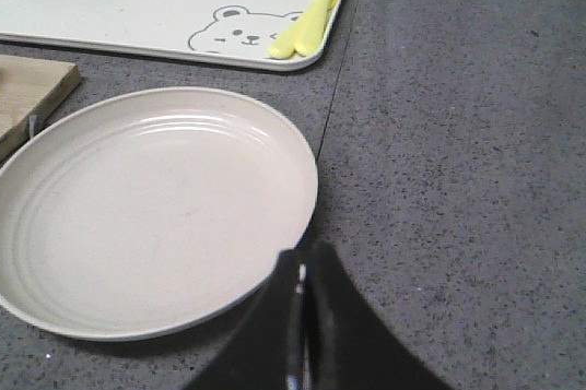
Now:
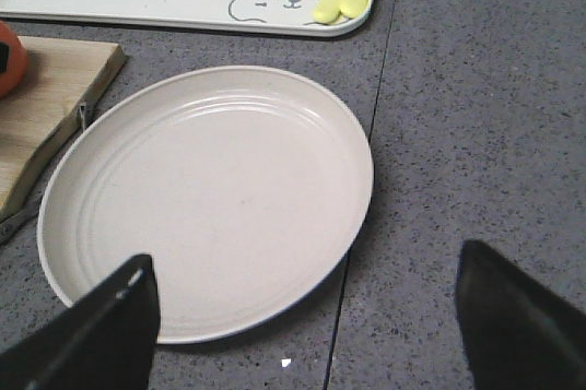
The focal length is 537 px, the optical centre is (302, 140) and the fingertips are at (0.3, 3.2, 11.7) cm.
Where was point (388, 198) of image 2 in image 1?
[331, 215]
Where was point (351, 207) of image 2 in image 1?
[294, 221]
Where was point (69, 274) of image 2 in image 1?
[4, 276]
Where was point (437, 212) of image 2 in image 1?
[377, 229]
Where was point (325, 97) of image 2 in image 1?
[275, 119]
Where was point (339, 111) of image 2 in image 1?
[288, 132]
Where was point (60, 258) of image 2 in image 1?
out of view
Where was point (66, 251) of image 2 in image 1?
[2, 254]
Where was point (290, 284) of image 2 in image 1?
[228, 290]
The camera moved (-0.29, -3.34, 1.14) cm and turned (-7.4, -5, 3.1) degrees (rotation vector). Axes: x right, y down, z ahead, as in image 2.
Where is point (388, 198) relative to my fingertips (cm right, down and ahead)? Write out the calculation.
In image 1: (331, 215)
Lens distortion: small
Without the rotation = (331, 215) rotated by (7.4, 5, -3.1) degrees = (380, 143)
Disparity in y = 143 - 198 = -55 px
Pixels from centre = 143 - 140 = 3 px
Depth = (focal length * move down - pixels from centre * move ahead) / disparity = (537 * (-3.34) - 3 * 1.14) / (-55) = (-1793.58 - 3.42) / (-55) = -1797 / (-55) = 32.7 cm
Right of the camera = (x - centre x) * depth / focal length = (388 - 302) * 32.7 / 537 = 5.2 cm
Down from the camera = (y - centre y) * depth / focal length = (198 - 140) * 32.7 / 537 = 3.5 cm
Offset = (right, down, depth) - fingertips = (5.2, 3.5, 32.7) - (0.3, 3.2, 11.7) = (4.9, 0.3, 21.0) cm
If I closed now, would that point be between the fingertips? no
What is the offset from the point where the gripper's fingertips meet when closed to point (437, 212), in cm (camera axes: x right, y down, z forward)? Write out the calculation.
In image 1: (377, 229)
Lens distortion: small
Without the rotation = (377, 229) rotated by (7.4, 5, -3.1) degrees = (427, 154)
Disparity in y = 154 - 212 = -58 px
Pixels from centre = 154 - 140 = 14 px
Depth = (focal length * move down - pixels from centre * move ahead) / disparity = (537 * (-3.34) - 14 * 1.14) / (-58) = (-1793.58 - 15.96) / (-58) = -1809.54 / (-58) = 31.2 cm
Right of the camera = (x - centre x) * depth / focal length = (437 - 302) * 31.2 / 537 = 7.8 cm
Down from the camera = (y - centre y) * depth / focal length = (212 - 140) * 31.2 / 537 = 4.2 cm
Offset = (right, down, depth) - fingertips = (7.8, 4.2, 31.2) - (0.3, 3.2, 11.7) = (7.5, 1.0, 19.5) cm
If I closed now, would that point be between the fingertips? no
